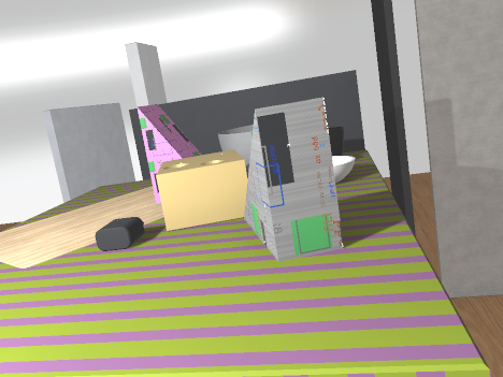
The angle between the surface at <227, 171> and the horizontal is 90 degrees.
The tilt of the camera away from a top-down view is 79 degrees.
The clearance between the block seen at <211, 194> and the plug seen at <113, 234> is 25 millimetres.
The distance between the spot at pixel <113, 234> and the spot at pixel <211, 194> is 119 millimetres.
